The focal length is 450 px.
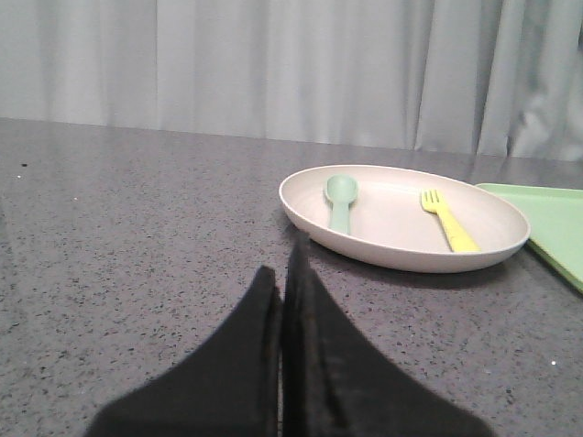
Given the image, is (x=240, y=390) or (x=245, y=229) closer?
(x=240, y=390)

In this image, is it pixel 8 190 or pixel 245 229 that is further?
pixel 8 190

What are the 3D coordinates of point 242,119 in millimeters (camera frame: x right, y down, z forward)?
(-83, -167, 750)

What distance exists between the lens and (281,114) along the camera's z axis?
747mm

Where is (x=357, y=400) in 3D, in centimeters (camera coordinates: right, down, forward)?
(0.9, 2.6, 6.5)

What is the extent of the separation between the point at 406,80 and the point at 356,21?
4.93 inches

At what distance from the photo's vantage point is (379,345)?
268 millimetres

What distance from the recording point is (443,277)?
0.354 metres

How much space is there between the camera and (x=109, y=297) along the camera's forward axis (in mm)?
293

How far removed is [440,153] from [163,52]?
1.582 ft

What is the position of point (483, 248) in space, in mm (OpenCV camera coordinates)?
(166, 26, 392)

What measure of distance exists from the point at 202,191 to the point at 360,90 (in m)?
0.368

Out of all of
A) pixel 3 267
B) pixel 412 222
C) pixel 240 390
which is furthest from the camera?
pixel 412 222

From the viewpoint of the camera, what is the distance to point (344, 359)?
77 mm

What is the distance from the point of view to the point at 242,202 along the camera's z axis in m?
0.471

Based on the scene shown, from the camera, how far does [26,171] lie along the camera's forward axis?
50.7 centimetres

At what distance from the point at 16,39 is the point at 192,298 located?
25.03 inches

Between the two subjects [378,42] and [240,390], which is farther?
[378,42]

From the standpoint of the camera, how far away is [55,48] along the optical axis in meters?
0.702

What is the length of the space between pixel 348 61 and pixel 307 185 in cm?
33.4

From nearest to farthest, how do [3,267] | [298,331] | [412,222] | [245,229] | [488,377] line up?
[298,331] → [488,377] → [3,267] → [245,229] → [412,222]

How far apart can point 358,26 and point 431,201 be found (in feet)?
1.169

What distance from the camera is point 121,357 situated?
0.798 ft
